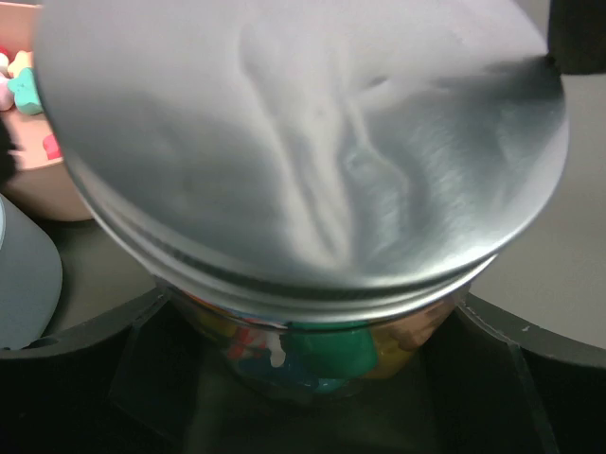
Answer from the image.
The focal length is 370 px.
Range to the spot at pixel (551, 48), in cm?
6.8

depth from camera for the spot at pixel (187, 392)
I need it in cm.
11.5

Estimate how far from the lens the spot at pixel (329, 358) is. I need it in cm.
8.4

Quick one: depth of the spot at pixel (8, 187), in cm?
13.5

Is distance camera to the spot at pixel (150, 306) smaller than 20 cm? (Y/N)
Y.

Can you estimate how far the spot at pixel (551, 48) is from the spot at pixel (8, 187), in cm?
17.1

